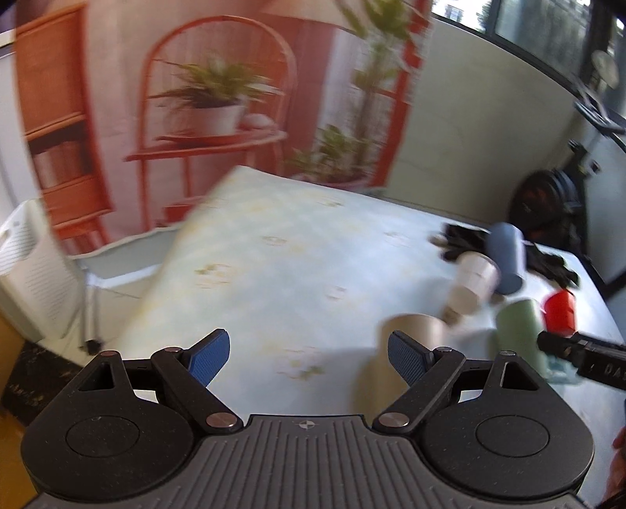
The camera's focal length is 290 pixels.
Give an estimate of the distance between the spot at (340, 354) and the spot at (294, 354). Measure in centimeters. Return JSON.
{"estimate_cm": 4.7}
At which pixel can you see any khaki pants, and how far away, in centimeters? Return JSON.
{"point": null, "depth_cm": null}
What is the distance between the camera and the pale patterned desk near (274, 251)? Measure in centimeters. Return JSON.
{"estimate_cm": 38.2}
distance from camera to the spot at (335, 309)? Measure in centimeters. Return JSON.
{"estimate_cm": 32.9}
